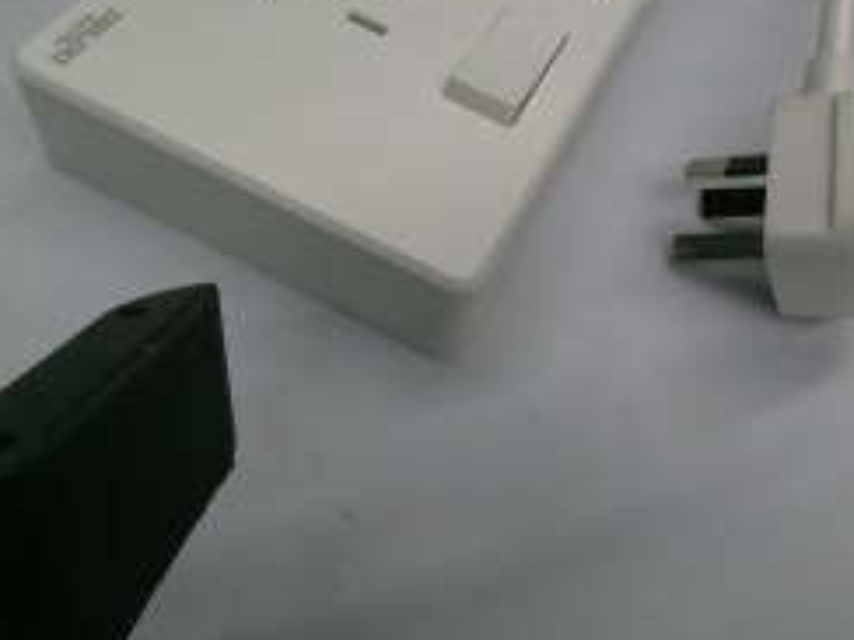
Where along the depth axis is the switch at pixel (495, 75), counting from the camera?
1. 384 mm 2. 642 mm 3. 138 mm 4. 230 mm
3.
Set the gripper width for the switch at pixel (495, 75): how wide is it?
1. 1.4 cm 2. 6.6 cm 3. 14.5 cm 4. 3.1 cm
1.
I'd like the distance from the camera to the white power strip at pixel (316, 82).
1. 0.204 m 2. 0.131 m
2.
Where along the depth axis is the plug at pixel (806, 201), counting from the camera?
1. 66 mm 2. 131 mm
2.
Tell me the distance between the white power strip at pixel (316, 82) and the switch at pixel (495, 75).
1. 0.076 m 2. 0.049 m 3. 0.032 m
3.
